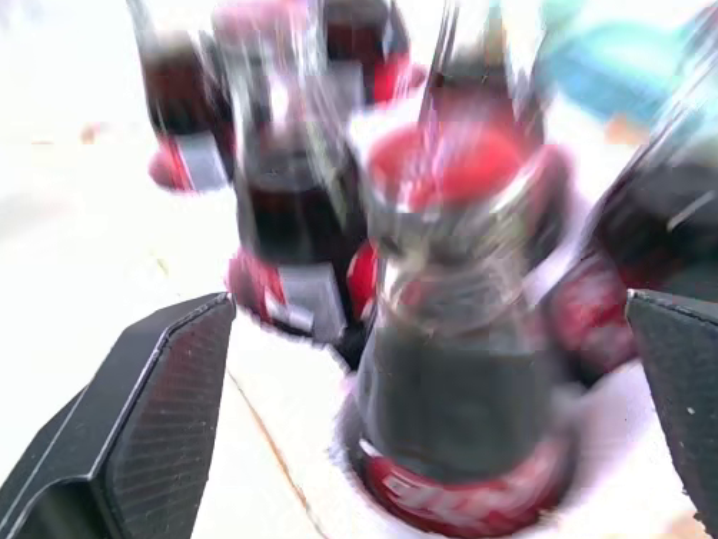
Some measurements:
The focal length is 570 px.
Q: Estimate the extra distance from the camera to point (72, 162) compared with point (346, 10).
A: Point (72, 162) is farther from the camera than point (346, 10) by 7.9 inches.
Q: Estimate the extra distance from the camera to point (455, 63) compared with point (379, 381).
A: Point (455, 63) is farther from the camera than point (379, 381) by 2.6 inches.
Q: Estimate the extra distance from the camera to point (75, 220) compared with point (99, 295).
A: Point (75, 220) is farther from the camera than point (99, 295) by 2.2 inches.
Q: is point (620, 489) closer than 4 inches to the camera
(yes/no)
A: no
